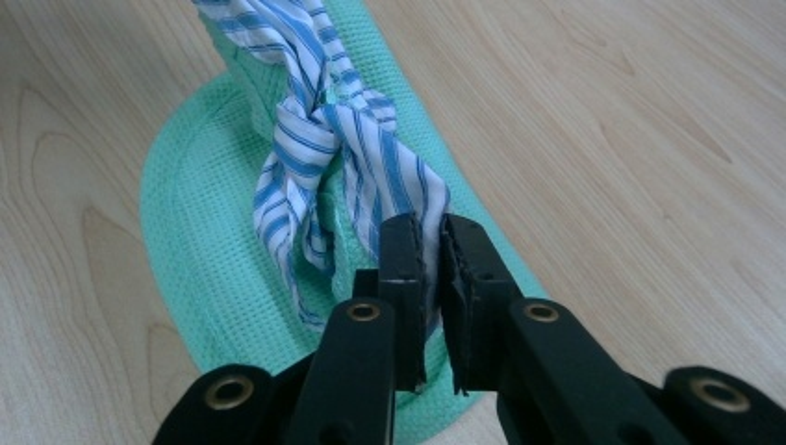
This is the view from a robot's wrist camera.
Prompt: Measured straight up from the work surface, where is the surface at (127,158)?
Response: roughly 0.0cm

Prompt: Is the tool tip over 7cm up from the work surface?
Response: no

